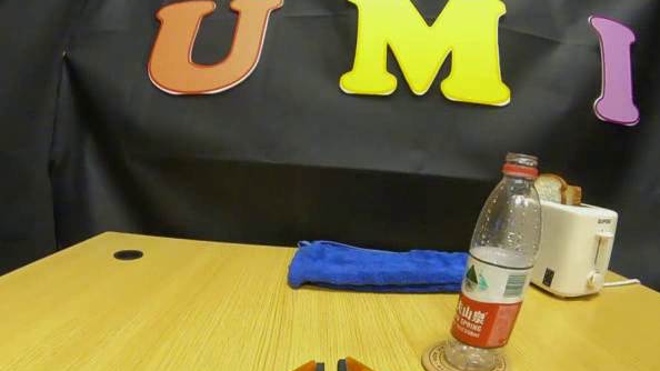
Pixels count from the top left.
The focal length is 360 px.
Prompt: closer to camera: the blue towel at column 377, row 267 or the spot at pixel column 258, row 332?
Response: spot at pixel column 258, row 332

